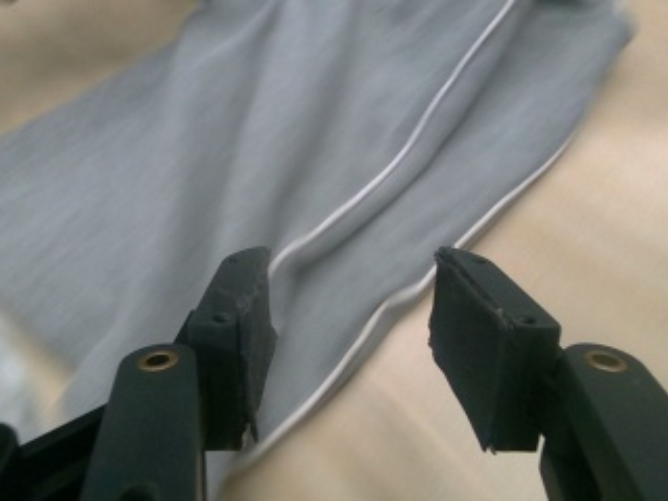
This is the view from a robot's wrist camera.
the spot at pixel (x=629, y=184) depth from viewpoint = 188 mm.
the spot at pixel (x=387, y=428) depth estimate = 151 mm.
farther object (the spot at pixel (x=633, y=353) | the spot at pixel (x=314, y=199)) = The spot at pixel (x=314, y=199).
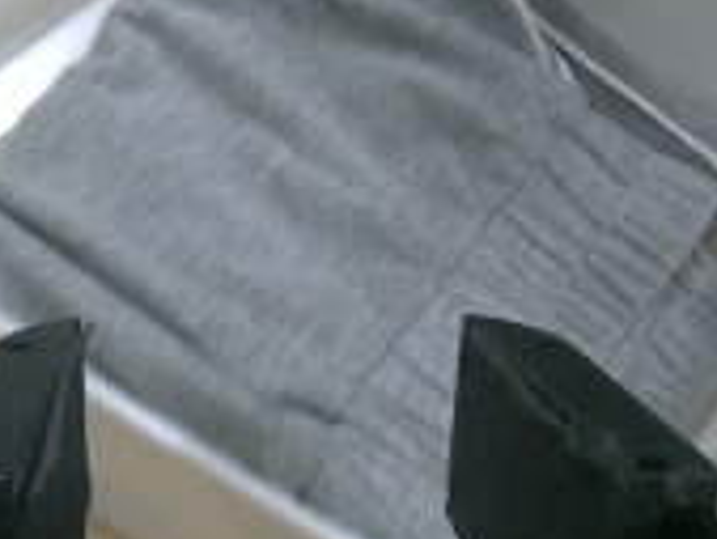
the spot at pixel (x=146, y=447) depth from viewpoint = 154 mm.
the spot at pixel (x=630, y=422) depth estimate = 84 mm.
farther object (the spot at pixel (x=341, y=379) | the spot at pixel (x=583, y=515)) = The spot at pixel (x=341, y=379).
